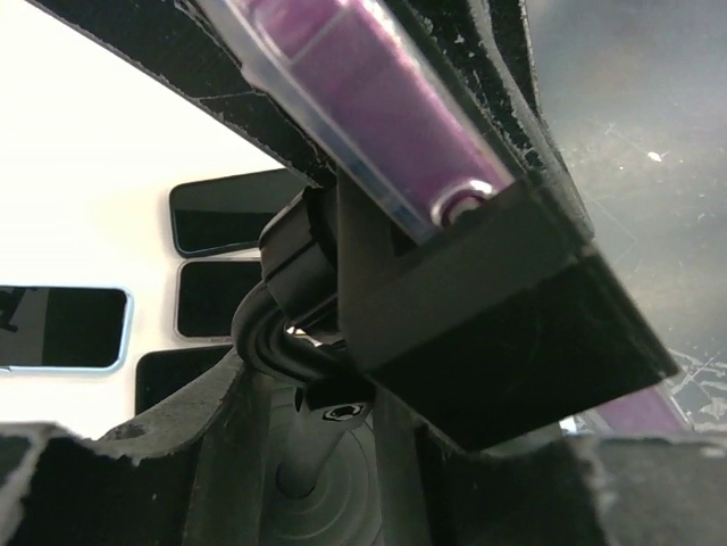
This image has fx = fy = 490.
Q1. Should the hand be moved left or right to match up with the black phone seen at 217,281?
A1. Left.

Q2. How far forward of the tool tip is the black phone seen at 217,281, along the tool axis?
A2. 19.2cm.

